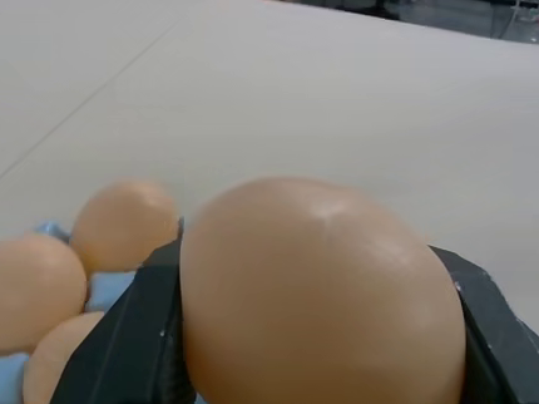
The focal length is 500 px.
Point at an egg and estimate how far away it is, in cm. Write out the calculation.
Pixel: (324, 326)
Endpoints: (183, 328), (464, 328)
Size in pixels = 464 - 183 = 281 px
Physical size: about 3.9 cm
Depth = focal length * physical size / size in pixels = 500 * 3.9 / 281 = 6.9 cm
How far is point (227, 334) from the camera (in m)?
0.068
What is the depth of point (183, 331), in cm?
7.2
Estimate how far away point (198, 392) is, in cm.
7.4
